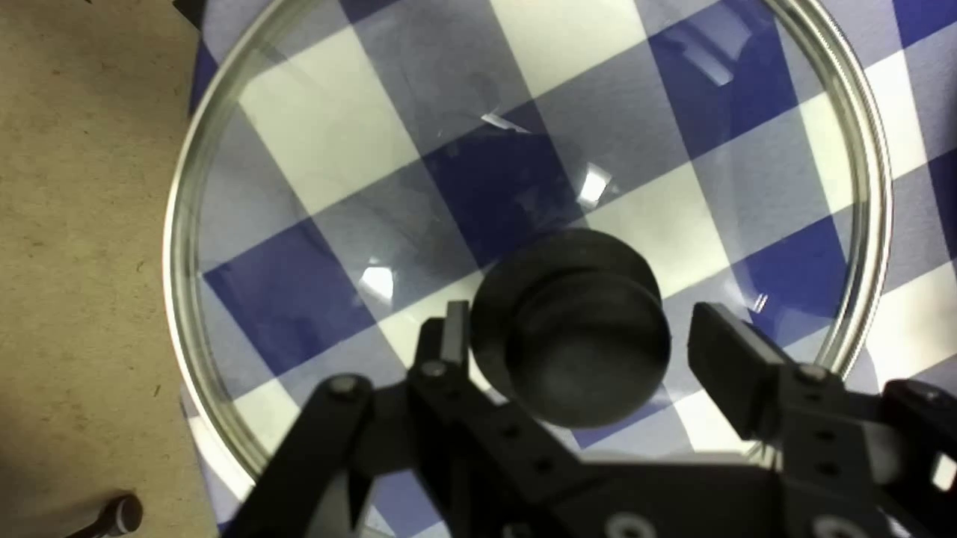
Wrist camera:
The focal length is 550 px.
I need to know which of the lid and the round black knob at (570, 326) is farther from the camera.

The lid.

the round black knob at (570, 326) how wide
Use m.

0.055 m.

